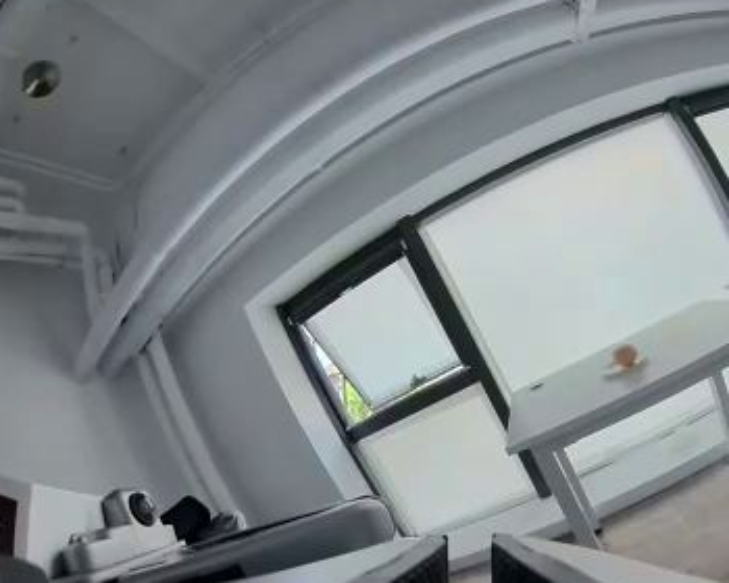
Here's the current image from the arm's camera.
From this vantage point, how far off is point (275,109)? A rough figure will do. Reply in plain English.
The depth of point (275,109) is 1.1 metres.
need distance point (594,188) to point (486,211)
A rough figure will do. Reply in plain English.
The segment joining point (594,188) and point (486,211) has a length of 0.6 metres.
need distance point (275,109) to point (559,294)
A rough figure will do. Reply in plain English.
A straight line from point (275,109) to point (559,294) would be 1.4 metres long.
